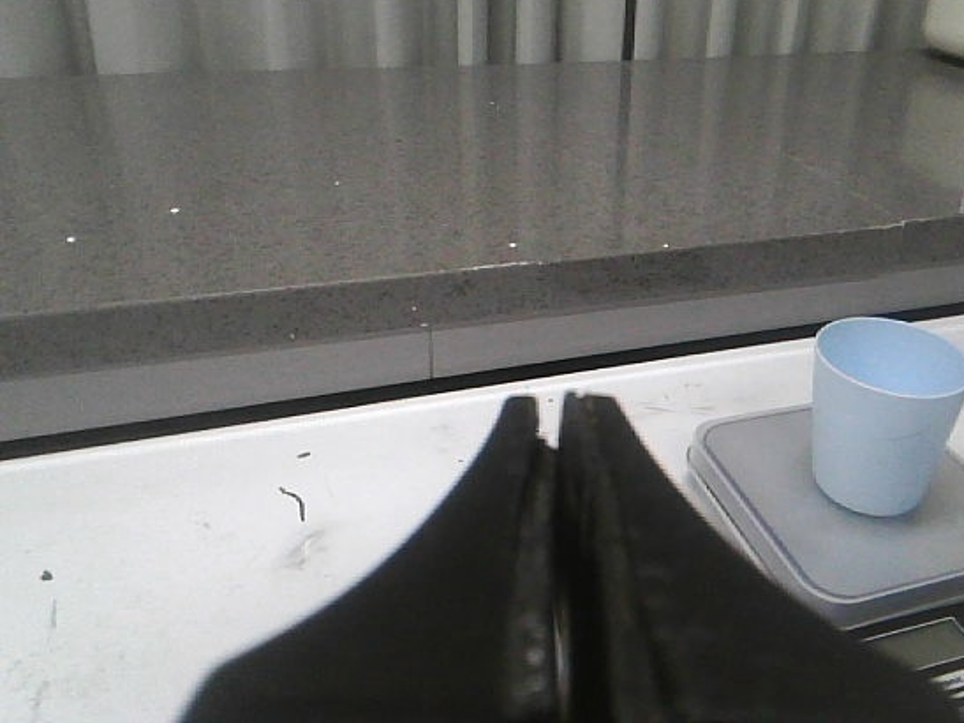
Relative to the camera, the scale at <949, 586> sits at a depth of 16.6 inches.
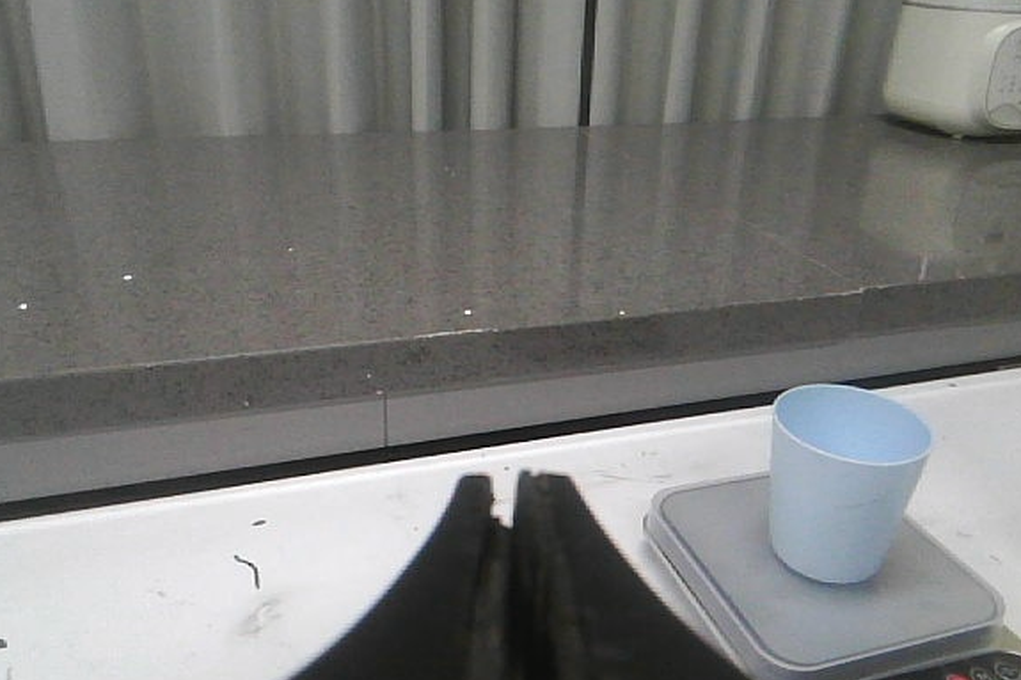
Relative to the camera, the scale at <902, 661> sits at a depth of 16.6 inches.
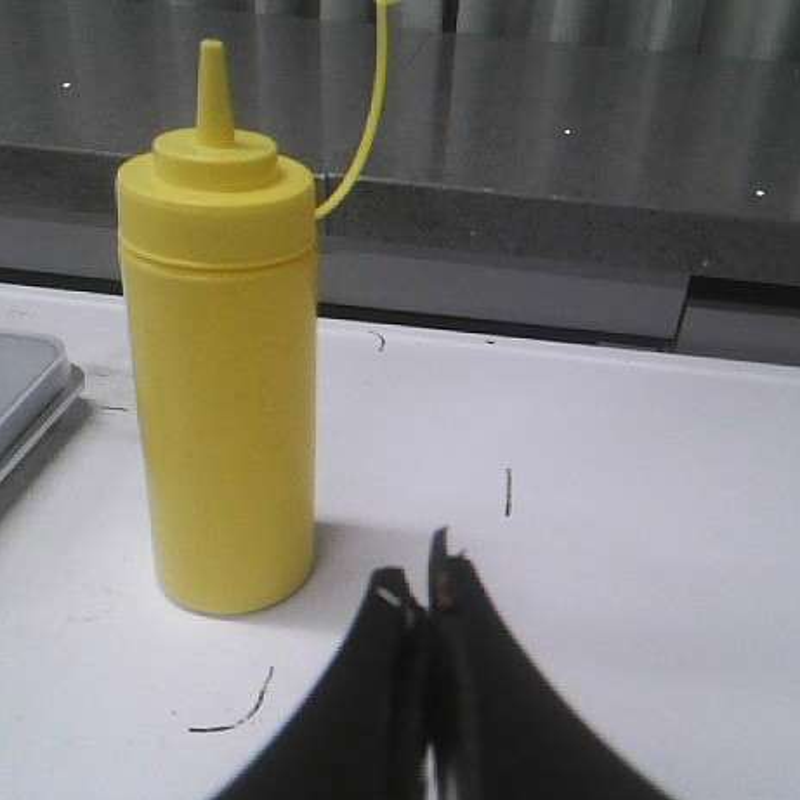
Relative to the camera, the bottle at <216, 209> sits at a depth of 9.7 inches.
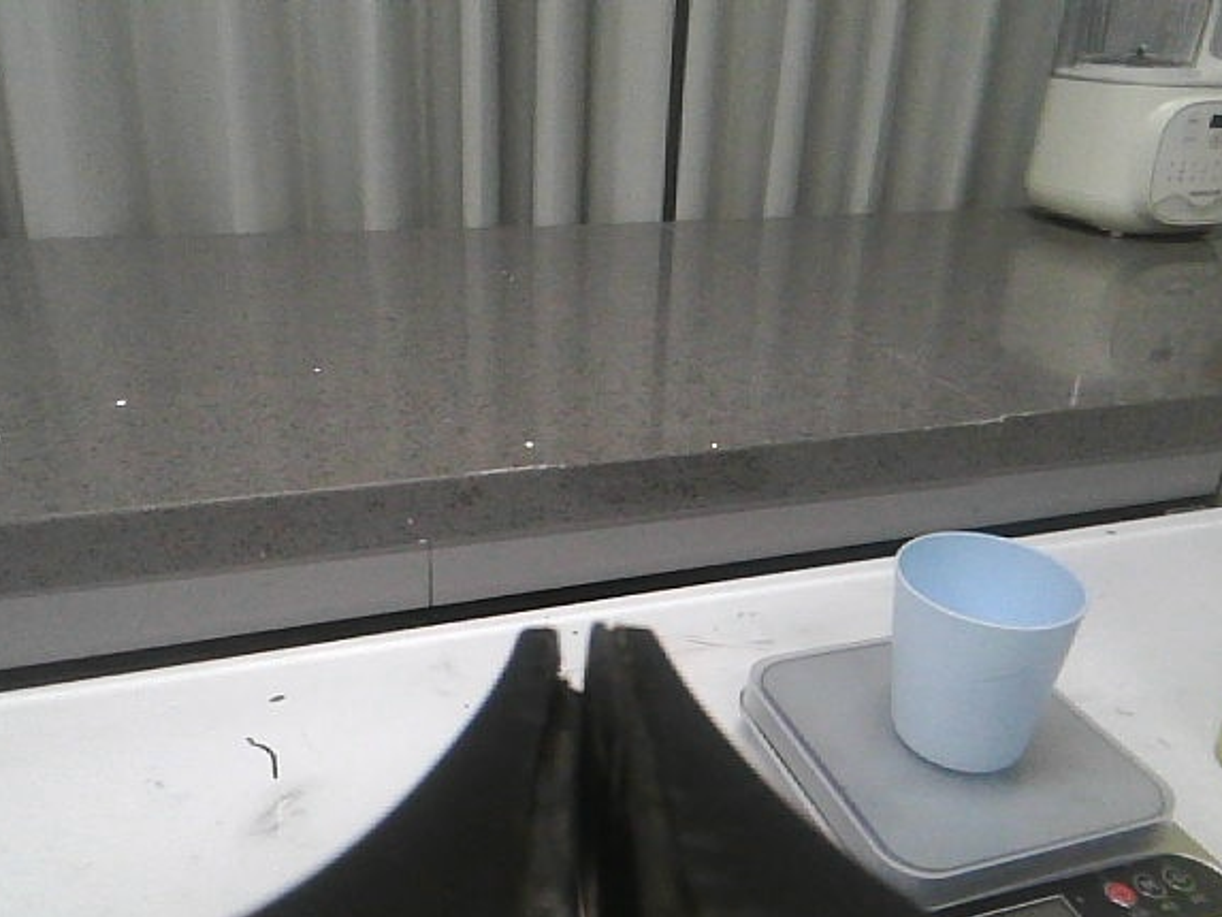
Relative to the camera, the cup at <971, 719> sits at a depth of 17.1 inches.
